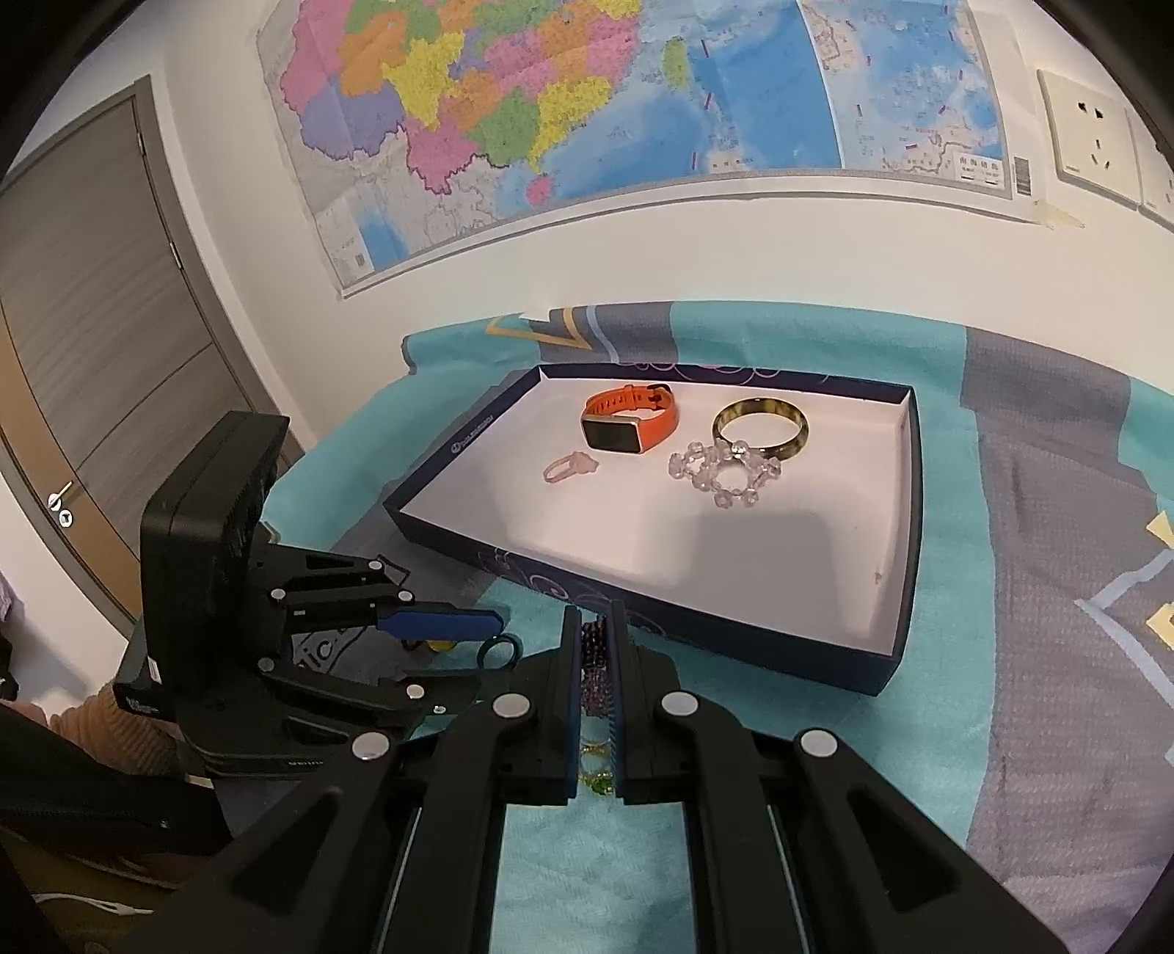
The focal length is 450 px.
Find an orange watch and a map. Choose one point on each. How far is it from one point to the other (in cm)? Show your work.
Orange watch: at (605, 428), depth ≈ 28.7 cm
Map: at (397, 164), depth ≈ 40.0 cm
Offset in the image plane ≈ 45.2 cm
Depth offset = 40.0 - 28.7 = 11.3 cm
Distance = √(offset in the image plane² + depth offset²) = √(45.2² + 11.3²) = 46.6 cm
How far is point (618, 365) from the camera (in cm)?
33.3
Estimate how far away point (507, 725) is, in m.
0.07
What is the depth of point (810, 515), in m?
0.21
